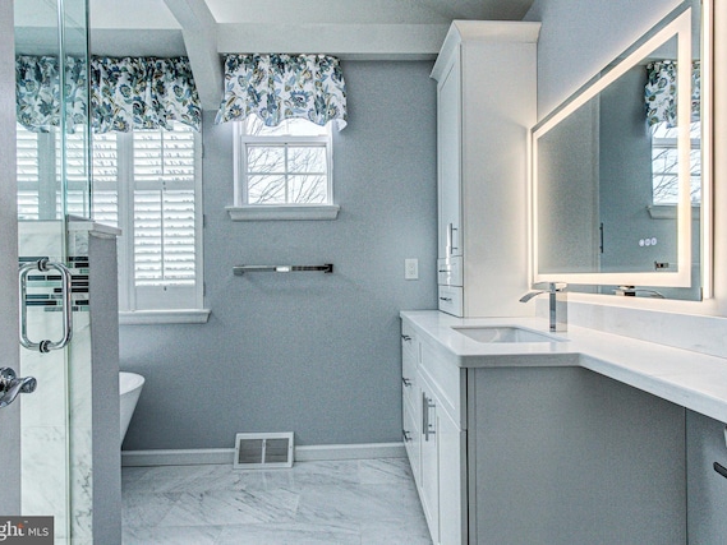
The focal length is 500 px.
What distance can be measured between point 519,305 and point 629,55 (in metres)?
1.17

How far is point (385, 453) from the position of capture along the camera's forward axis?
2822 mm

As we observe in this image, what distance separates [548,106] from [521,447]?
60.5 inches

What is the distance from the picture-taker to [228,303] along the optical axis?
9.20ft

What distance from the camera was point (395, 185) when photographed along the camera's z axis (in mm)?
2825

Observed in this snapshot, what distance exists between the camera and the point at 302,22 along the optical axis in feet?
9.45

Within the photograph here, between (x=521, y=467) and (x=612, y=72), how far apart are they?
1.31 meters

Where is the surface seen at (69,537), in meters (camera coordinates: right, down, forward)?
(-0.86, 0.78, 1.48)

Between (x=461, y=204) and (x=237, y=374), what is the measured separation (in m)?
1.55

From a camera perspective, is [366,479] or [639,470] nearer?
[639,470]

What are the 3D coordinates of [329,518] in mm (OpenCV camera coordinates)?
(-149, 1075, 2182)

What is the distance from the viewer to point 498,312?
7.75 feet

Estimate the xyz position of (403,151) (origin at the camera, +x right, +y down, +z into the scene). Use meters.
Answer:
(0.23, -0.69, 2.82)

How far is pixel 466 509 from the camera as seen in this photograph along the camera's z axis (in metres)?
1.36

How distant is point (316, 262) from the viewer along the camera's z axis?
2815mm

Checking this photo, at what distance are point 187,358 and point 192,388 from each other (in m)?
0.17

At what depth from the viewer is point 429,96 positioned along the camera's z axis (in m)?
2.83

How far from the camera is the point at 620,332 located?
5.27 feet

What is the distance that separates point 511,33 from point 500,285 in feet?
3.87

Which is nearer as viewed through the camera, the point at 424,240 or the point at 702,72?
the point at 702,72

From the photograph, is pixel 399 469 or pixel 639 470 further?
pixel 399 469
